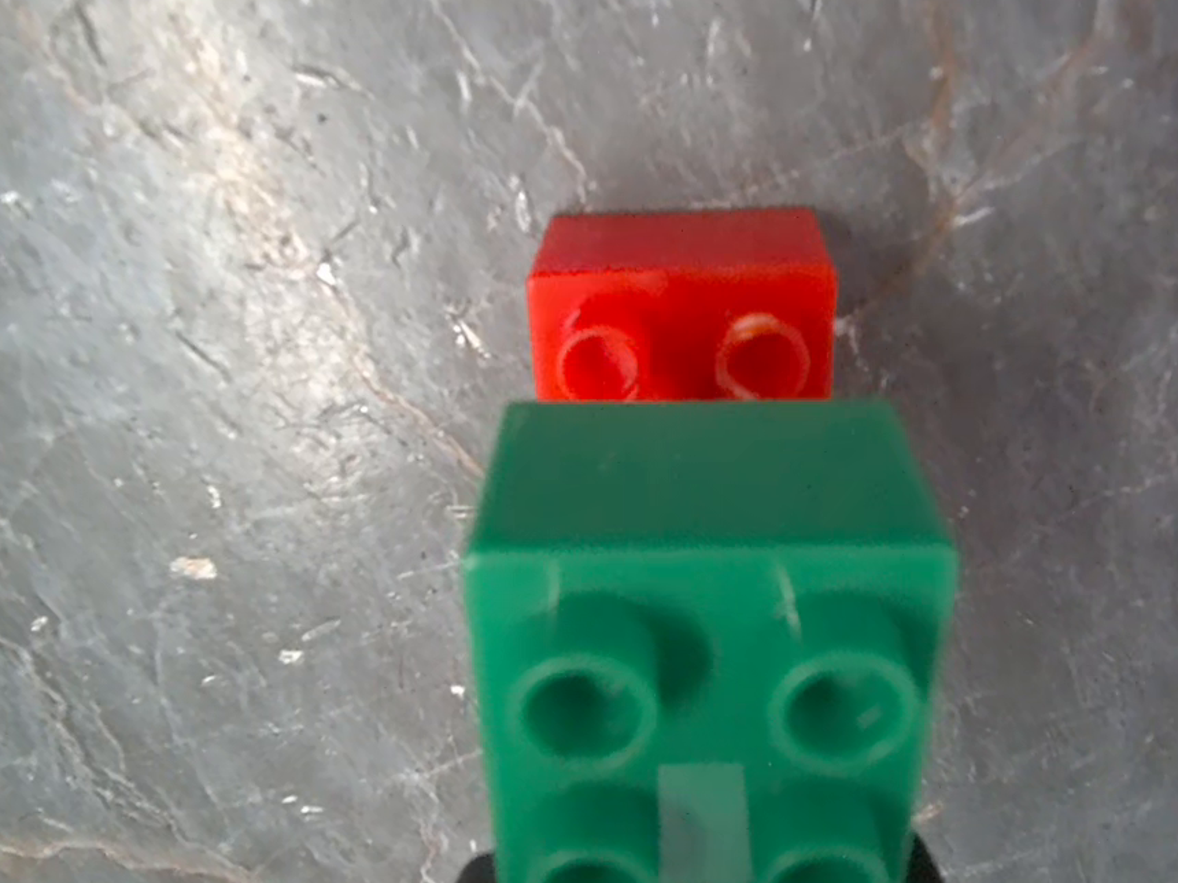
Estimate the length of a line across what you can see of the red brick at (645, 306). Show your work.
Actual size ≈ 3.2 cm
Edges: (527, 309), (835, 303)
Size in the image = √((835 - 527)² + (309 - 303)²) = 308 px
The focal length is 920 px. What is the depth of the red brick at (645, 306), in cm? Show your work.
Distance = focal length × actual size / size in the image = 920 × 3.2 / 308 = 9.6 cm
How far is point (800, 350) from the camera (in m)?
0.096
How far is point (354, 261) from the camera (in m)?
0.118
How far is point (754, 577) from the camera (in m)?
0.060
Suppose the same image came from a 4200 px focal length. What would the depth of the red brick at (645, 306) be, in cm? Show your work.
Distance = focal length × actual size / size in the image = 4200 × 3.2 / 308 = 43.6 cm
